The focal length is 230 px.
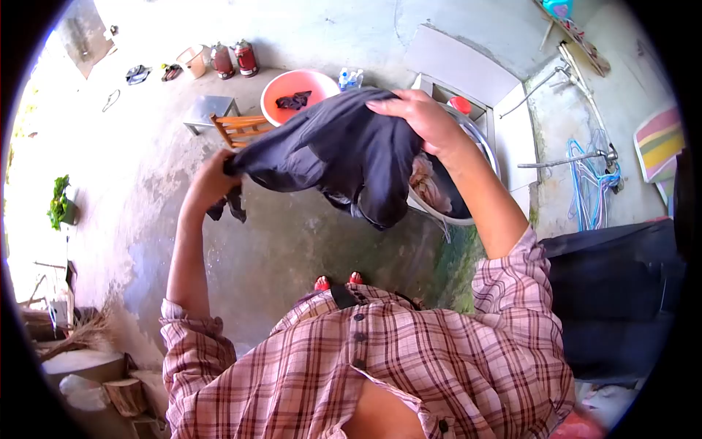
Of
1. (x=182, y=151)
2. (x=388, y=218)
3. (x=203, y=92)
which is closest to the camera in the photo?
(x=388, y=218)

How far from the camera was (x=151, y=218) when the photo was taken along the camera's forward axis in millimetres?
1242

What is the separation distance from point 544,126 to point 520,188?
43.3 cm

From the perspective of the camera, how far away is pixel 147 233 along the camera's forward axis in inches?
48.22

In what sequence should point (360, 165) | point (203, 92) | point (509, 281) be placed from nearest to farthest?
point (509, 281) → point (360, 165) → point (203, 92)

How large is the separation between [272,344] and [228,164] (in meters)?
0.301

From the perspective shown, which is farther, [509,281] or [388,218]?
[388,218]

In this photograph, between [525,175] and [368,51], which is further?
[368,51]

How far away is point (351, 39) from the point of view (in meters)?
1.317

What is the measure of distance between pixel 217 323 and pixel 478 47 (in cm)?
179.6

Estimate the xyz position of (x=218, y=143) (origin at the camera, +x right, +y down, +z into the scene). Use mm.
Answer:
(-985, -475, 1440)

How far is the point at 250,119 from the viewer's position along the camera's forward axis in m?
1.184

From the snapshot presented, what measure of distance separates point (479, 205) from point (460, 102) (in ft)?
4.618

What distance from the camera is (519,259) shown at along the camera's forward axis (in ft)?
0.804

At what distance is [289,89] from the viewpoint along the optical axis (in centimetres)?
108.9

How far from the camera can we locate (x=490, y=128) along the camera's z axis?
138.3 centimetres

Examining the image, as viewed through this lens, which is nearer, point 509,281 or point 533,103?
point 509,281

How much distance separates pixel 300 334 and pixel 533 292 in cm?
29.4

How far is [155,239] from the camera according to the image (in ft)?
4.043

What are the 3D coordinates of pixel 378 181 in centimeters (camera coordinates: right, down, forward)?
(4.8, -4.1, 36.3)

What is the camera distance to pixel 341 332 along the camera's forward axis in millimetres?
240

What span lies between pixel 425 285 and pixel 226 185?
144.6 cm

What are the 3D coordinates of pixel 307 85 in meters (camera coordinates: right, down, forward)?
(-0.235, -0.676, 1.115)
